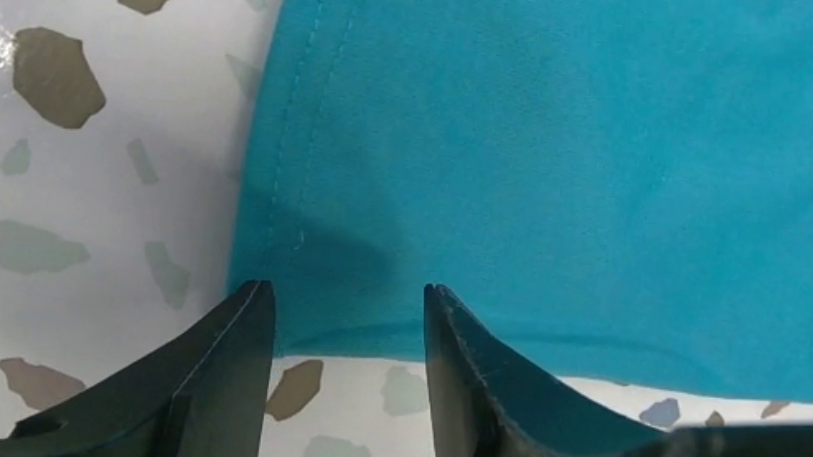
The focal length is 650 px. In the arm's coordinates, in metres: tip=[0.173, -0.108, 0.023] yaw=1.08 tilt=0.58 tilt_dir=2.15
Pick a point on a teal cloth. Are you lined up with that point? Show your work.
Teal cloth: at (581, 84)
Where the gripper would land: (329, 269)
Error right in the picture ≈ 0.068 m
Error up in the picture ≈ 0.044 m
Picture right, in the arm's axes = (cos(yaw), sin(yaw)) = (cos(1.08), sin(1.08)) = (0.471, 0.882)
Picture up, in the arm's axes = (-sin(yaw), cos(yaw)) = (-0.882, 0.471)
Move = error right × picture right + error up × picture up = 0.068 × (0.471, 0.882) + 0.044 × (-0.882, 0.471) = (-0.007, 0.081) m
Target = tip + move = (0.173, -0.108) + (-0.007, 0.081) = (0.166, -0.027) m
Length of the move = √((-0.007)² + 0.081²) = 0.081 m
Lined up (within 0.02 m)? 0.081 ≥ 0.02, so no
